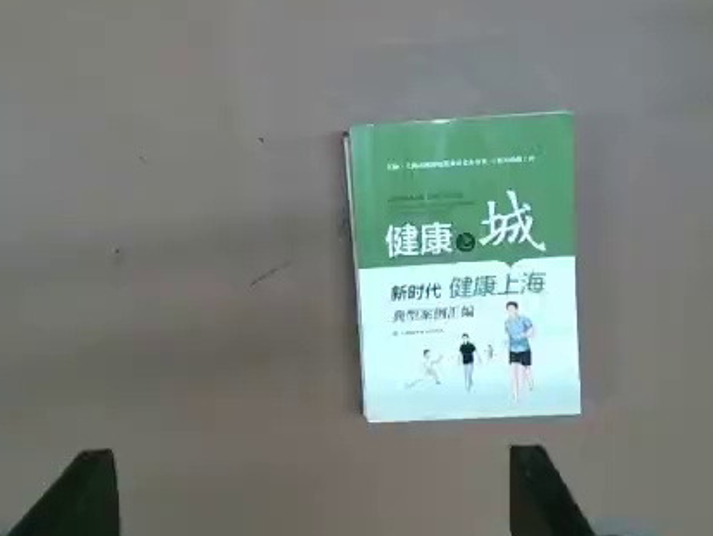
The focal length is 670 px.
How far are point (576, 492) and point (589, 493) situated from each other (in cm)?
1.2

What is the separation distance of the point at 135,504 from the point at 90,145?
0.317 m

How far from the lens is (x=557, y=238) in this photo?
0.526 m

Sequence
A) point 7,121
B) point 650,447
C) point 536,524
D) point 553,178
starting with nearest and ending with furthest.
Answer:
point 536,524
point 553,178
point 7,121
point 650,447

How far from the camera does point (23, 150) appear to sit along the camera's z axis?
55.6cm

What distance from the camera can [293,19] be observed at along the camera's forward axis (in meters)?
0.538

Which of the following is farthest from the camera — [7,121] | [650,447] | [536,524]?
[650,447]

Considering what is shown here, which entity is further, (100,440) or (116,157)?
(100,440)

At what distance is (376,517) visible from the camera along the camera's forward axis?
60.6cm

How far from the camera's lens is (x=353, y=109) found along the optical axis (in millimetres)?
550

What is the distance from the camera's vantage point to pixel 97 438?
59.6 centimetres

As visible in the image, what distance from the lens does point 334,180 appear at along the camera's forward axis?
559 millimetres

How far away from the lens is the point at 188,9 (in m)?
0.537

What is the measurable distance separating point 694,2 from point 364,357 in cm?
40.1

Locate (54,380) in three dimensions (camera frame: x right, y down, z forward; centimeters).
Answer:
(-26.4, 9.7, 58.7)

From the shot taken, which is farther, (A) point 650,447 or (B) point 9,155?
(A) point 650,447

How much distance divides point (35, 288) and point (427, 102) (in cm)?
37.2

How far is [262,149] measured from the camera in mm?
555

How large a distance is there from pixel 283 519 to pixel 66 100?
40.8 centimetres

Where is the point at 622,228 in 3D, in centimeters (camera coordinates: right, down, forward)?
(22.6, -3.4, 56.5)

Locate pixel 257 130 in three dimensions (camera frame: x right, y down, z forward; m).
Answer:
(-0.083, -0.116, 0.553)

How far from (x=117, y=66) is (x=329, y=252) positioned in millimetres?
236

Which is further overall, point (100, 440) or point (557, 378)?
point (100, 440)
